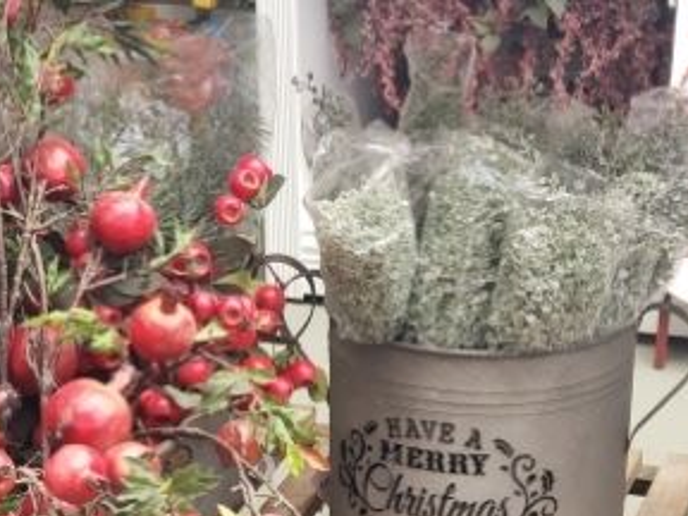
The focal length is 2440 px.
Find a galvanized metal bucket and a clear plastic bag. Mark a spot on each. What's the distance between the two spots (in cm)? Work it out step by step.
Galvanized metal bucket: pixel (481, 455), depth ≈ 189.9 cm
Clear plastic bag: pixel (366, 232), depth ≈ 180.9 cm
Difference across the image ≈ 18.6 cm
Depth difference = 189.9 − 180.9 = 9.0 cm
Distance = √(difference across the image² + depth difference²) = √(18.6² + 9.0²) = 20.7 cm
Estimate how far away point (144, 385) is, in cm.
160.7
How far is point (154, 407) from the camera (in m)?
1.594
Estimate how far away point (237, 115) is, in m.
2.056
